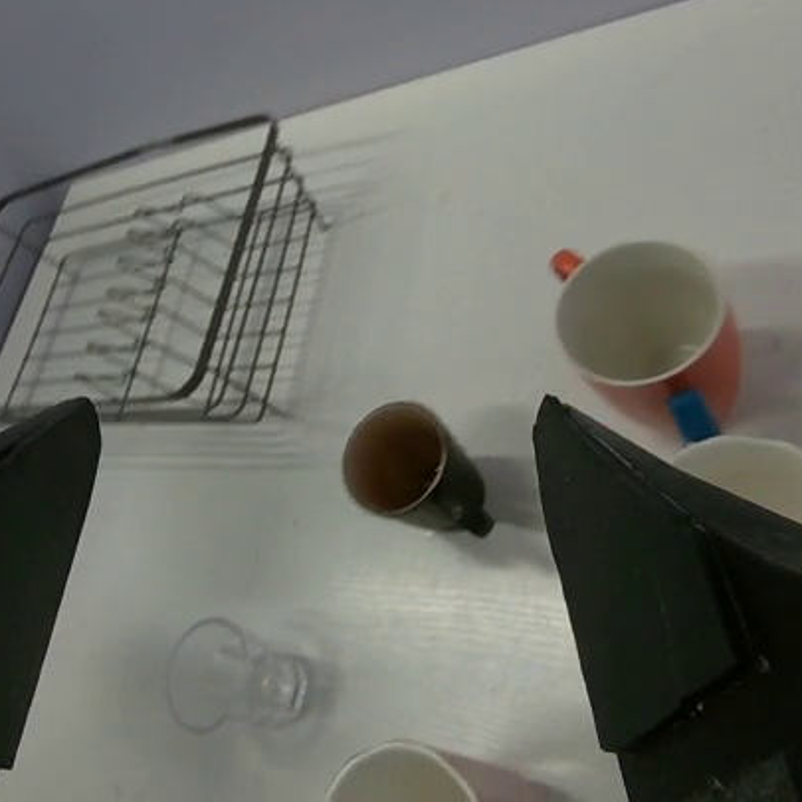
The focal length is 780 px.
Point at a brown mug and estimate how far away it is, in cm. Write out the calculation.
Pixel: (406, 464)
Edge pixels: (345, 444), (484, 483)
Size in the image = sqrt((484 - 345)^2 + (483 - 444)^2) = 144 px
Physical size: about 8.7 cm
Depth = focal length * physical size / size in the image = 780 * 8.7 / 144 = 47.1 cm
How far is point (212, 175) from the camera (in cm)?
83.1
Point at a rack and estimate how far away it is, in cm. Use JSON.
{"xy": [117, 278], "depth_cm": 84.8}
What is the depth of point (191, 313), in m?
0.743
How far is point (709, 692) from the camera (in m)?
0.078
